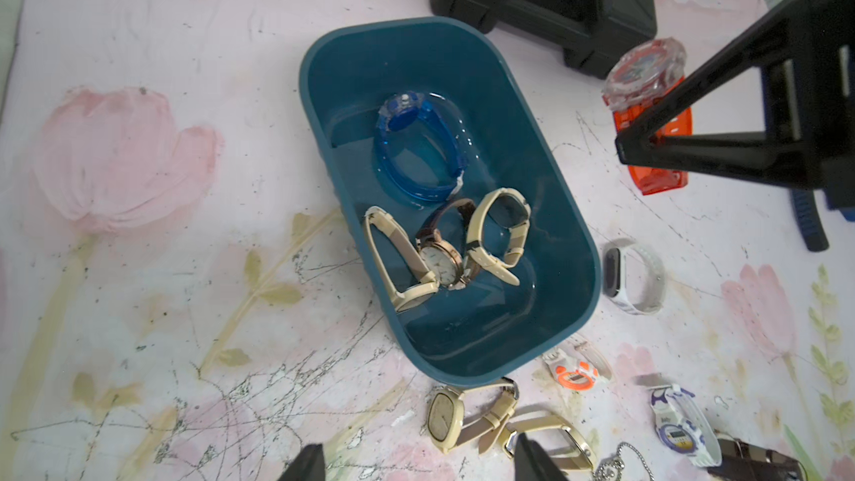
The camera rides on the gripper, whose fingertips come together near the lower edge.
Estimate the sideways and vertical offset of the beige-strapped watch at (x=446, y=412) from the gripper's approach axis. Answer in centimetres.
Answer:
Right 1.7 centimetres, down 9.9 centimetres.
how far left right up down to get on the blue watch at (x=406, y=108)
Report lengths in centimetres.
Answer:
Left 1.2 centimetres, up 7.6 centimetres.
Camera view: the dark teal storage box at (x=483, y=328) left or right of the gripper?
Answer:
Right.
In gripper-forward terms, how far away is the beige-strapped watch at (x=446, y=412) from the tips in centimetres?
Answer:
10.6 centimetres.
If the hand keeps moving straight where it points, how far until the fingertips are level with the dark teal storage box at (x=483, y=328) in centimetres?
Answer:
16.5 centimetres.
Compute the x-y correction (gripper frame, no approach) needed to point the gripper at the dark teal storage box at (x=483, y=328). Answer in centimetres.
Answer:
Right 5.1 centimetres, down 7.5 centimetres.
